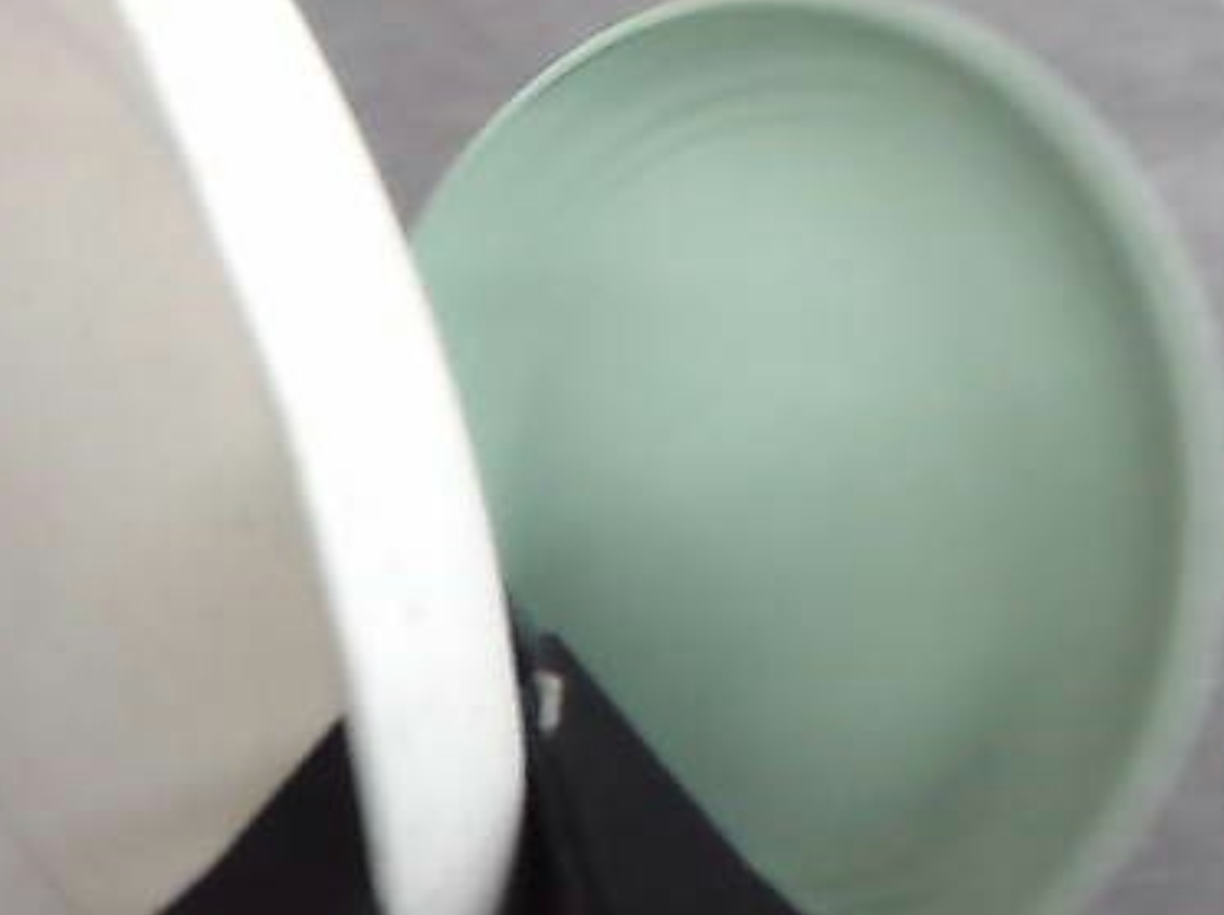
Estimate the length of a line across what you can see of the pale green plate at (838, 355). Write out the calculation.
Physical size ≈ 19.0 cm
Edges: (546, 76), (1173, 766)
Apparent size = √((1173 - 546)² + (766 - 76)²) = 932 px
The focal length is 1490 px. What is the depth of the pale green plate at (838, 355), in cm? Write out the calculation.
Distance from the camera = focal length × physical size / apparent size = 1490 × 19.0 / 932 = 30.4 cm
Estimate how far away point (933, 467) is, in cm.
28.9
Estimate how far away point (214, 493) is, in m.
0.158
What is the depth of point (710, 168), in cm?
33.0
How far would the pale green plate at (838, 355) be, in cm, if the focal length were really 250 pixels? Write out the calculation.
Distance from the camera = focal length × physical size / apparent size = 250 × 19.0 / 932 = 5.1 cm
